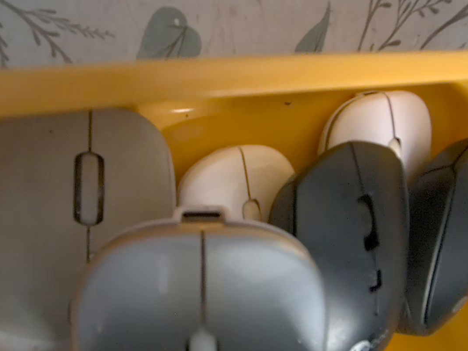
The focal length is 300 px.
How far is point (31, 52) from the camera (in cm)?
9.3
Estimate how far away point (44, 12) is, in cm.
9.0
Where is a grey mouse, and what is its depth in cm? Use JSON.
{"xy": [95, 179], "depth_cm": 8.1}
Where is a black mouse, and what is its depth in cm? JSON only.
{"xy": [455, 191], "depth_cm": 10.8}
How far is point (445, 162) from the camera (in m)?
0.114
